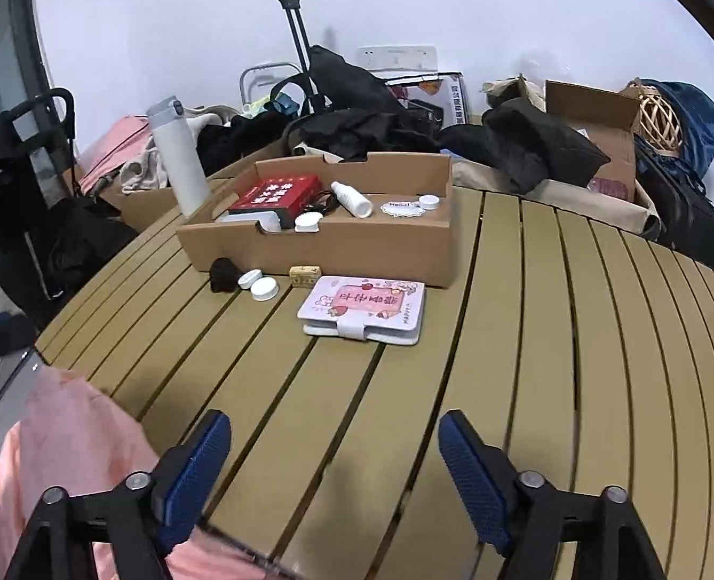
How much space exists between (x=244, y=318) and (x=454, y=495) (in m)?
0.251

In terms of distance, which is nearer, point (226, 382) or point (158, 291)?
point (226, 382)

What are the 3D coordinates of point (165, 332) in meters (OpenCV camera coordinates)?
(-0.210, 0.043, 0.316)

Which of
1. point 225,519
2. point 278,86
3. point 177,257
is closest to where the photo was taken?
point 225,519

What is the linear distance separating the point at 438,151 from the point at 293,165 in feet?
1.037

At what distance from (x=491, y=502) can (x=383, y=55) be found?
1.112 meters

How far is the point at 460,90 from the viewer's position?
0.757 m

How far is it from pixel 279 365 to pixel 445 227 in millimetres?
184

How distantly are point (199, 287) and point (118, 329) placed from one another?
0.123 m

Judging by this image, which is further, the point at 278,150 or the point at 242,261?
the point at 278,150

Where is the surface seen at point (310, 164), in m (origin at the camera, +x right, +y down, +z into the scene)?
(-0.069, -0.194, 0.478)

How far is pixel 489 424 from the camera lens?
210 millimetres

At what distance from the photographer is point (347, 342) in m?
0.280

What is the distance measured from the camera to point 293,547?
156mm

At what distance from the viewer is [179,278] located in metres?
0.391

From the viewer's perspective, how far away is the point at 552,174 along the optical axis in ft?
1.465

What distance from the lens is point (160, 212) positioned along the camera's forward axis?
29.13 inches

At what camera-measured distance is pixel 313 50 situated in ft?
2.342

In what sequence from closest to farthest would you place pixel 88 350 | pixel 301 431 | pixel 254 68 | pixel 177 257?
pixel 301 431 → pixel 88 350 → pixel 177 257 → pixel 254 68

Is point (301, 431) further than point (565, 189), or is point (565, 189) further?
point (565, 189)

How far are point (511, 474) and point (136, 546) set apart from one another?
91 mm

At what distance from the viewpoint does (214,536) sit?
15.7 cm

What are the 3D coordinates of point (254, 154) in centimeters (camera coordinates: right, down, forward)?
(-25.6, -35.6, 77.0)
